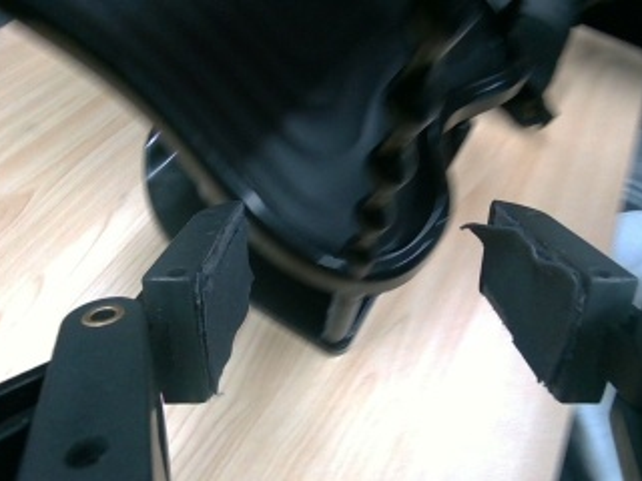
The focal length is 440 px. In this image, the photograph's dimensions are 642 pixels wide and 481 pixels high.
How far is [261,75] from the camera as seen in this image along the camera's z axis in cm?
20.8

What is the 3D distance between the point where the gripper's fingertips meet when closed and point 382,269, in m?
0.099

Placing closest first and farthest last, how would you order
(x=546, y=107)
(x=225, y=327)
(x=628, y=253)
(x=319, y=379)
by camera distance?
(x=225, y=327), (x=319, y=379), (x=546, y=107), (x=628, y=253)

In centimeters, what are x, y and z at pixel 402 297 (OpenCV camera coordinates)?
(6.0, 4.2, 31.8)

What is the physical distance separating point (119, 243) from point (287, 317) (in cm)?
13.7

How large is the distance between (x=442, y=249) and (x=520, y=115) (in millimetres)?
171

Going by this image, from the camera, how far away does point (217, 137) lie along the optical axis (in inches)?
7.32

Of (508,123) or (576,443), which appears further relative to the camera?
(508,123)

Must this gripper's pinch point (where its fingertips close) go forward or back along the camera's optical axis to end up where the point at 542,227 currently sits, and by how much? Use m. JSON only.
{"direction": "back", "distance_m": 0.018}

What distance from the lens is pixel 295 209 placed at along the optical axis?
20.9 cm

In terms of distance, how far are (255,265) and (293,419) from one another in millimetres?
105

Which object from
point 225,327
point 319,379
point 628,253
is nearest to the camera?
point 225,327

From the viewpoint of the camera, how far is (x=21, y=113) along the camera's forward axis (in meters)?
0.375

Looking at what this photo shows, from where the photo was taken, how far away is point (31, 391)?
67 millimetres

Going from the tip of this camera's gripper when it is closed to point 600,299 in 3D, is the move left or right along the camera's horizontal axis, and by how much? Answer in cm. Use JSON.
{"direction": "right", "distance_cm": 3.4}

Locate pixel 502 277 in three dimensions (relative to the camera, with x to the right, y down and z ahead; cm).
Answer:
(4.1, 0.8, 9.8)

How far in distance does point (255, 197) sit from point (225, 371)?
137 millimetres

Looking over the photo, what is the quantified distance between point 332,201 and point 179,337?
0.147m

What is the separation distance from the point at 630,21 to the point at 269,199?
58.6cm

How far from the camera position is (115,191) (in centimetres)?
34.2

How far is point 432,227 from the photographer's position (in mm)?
226

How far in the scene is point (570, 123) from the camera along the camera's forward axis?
442mm

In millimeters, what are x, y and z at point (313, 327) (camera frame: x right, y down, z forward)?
(-4, 58, 288)

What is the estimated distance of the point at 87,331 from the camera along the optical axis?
70 millimetres

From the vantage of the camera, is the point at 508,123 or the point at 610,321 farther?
the point at 508,123

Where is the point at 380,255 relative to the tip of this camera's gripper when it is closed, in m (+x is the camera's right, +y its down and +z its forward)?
(0.015, 0.005, 0.097)

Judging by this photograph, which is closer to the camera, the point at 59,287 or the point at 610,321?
the point at 610,321
